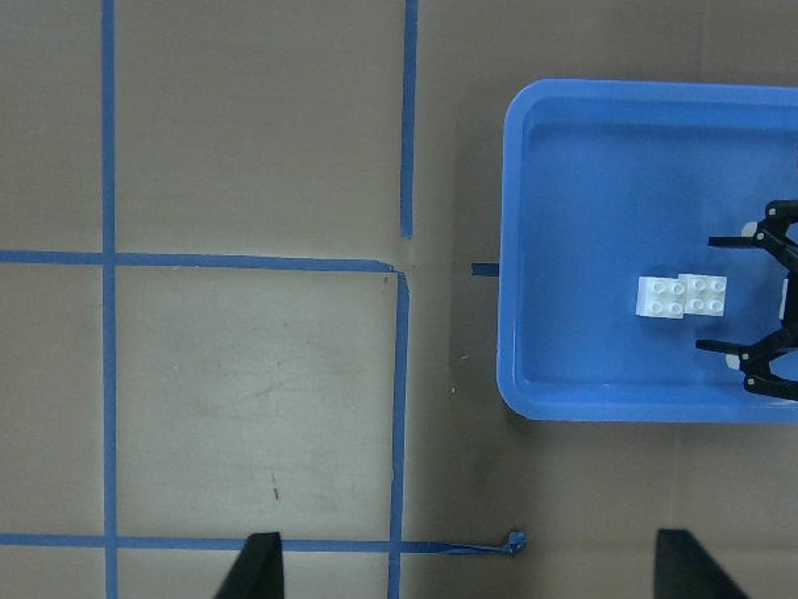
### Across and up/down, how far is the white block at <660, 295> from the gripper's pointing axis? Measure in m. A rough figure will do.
right 0.18 and up 0.04

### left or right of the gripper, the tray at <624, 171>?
right

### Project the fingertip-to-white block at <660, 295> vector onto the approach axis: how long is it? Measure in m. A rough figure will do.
0.34

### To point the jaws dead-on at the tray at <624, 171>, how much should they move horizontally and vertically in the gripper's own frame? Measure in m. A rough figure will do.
right 0.15 and up 0.14

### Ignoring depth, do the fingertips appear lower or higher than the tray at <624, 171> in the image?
lower

